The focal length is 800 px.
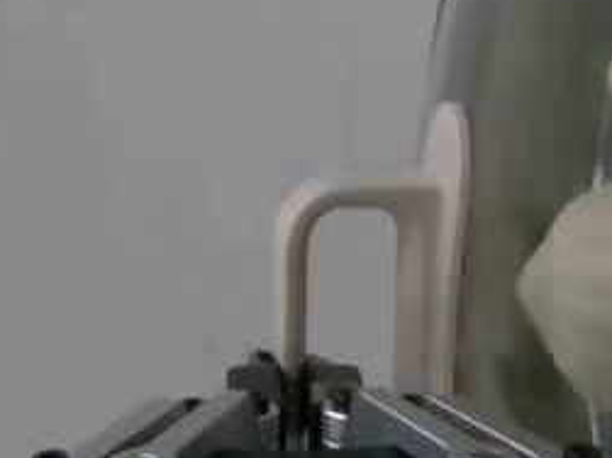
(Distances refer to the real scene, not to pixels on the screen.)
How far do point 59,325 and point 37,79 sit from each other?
152 millimetres

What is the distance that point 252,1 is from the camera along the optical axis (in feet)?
1.540

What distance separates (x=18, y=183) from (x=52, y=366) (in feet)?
0.380

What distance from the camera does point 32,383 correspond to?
19.51 inches

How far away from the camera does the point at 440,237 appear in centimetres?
24.1

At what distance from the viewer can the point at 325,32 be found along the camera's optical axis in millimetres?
475

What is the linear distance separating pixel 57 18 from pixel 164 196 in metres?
0.124

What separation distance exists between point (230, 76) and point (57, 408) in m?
0.233

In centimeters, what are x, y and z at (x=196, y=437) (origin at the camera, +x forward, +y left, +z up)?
(17.3, 2.4, -4.5)

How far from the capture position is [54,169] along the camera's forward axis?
0.477 metres

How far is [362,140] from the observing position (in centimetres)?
48.6

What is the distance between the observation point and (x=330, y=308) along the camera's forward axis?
0.501m

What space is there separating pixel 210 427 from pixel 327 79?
330mm

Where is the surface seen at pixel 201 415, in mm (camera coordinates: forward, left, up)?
(186, 24, -43)

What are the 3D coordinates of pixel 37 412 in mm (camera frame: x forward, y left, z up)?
(499, 169, -115)

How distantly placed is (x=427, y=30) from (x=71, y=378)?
0.305 metres

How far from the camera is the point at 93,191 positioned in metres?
0.480

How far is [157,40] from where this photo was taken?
1.539ft
